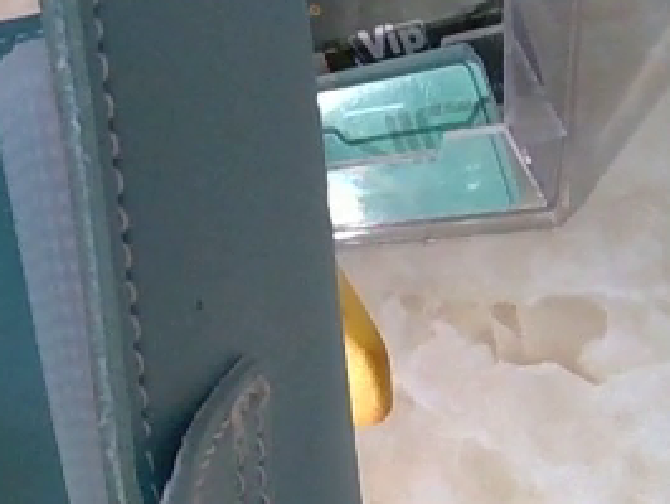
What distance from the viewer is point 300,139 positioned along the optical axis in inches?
5.07

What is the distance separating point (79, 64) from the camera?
3.30 inches

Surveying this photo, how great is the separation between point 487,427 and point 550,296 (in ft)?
0.160

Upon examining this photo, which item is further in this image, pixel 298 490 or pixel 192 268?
pixel 298 490

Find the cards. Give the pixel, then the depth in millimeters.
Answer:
(419, 13), 356 millimeters

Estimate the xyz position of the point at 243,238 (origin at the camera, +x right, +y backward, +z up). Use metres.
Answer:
(-0.011, -0.113, 0.002)

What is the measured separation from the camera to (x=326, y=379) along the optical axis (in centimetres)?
13.9

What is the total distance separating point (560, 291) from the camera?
0.347 metres

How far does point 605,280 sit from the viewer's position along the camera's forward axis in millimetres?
340

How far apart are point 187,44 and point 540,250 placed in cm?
27.0

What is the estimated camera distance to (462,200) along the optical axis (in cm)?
36.2

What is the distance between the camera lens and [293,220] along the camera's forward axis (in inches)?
5.01

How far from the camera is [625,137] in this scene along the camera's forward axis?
35.4cm

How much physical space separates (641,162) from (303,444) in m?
0.245

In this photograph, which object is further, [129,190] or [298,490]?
[298,490]

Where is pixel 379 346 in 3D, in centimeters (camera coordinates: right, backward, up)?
(0.7, -17.3, -1.6)

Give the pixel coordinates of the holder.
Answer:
[114, 291]

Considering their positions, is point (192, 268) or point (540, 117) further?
point (540, 117)

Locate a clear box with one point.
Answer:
(545, 89)
